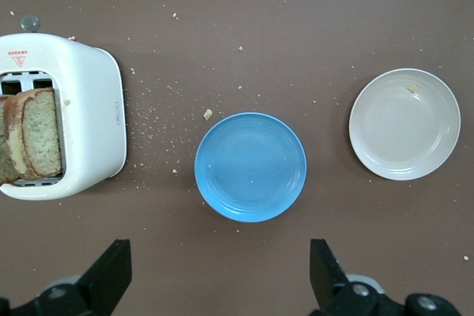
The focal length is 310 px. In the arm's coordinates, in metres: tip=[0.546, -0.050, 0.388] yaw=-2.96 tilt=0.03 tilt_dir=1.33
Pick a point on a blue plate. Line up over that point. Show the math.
Blue plate: pixel (251, 159)
Where the gripper would land: (238, 139)
Offset right in the image ≈ 0.023 m
Offset up in the image ≈ -0.037 m
Image right, in the arm's axes = (cos(yaw), sin(yaw)) = (cos(-2.96), sin(-2.96)) = (-0.984, -0.181)
Image up, in the arm's axes = (-sin(yaw), cos(yaw)) = (0.181, -0.984)
Move = offset right × image right + offset up × image up = 0.023 × (-0.984, -0.181) + (-0.037) × (0.181, -0.984) = (-0.029, 0.032) m
Target = tip + move = (0.546, -0.050) + (-0.029, 0.032) = (0.517, -0.018) m
Length of the move = √((-0.029)² + 0.032²) = 0.043 m
Lined up to begin with (within 0.02 m)? 0.043 ≥ 0.02, so no
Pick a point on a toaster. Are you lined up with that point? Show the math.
Toaster: pixel (23, 60)
Where the gripper would land: (238, 139)
Offset right in the image ≈ -0.268 m
Offset up in the image ≈ 0.131 m
Image right, in the arm's axes = (cos(yaw), sin(yaw)) = (cos(-2.96), sin(-2.96)) = (-0.984, -0.181)
Image up, in the arm's axes = (-sin(yaw), cos(yaw)) = (0.181, -0.984)
Move = offset right × image right + offset up × image up = -0.268 × (-0.984, -0.181) + 0.131 × (0.181, -0.984) = (0.287, -0.080) m
Target = tip + move = (0.546, -0.050) + (0.287, -0.080) = (0.833, -0.130) m
Length of the move = √(0.287² + (-0.080)²) = 0.298 m
Lined up (within 0.02 m)? 0.298 ≥ 0.02, so no
